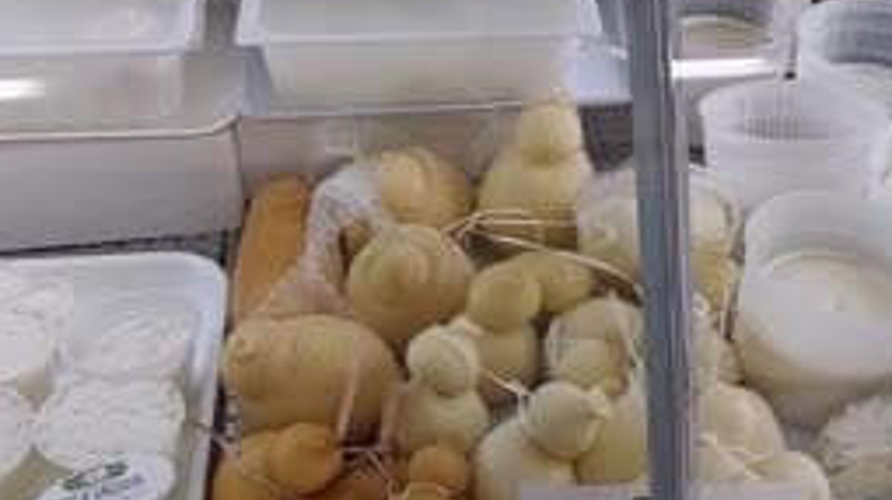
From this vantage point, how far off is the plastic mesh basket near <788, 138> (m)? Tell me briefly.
Approximately 1.91 m.
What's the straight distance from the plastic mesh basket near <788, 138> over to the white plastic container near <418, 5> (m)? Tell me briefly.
roughly 0.33 m
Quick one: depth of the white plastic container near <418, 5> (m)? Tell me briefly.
Approximately 1.86 m.
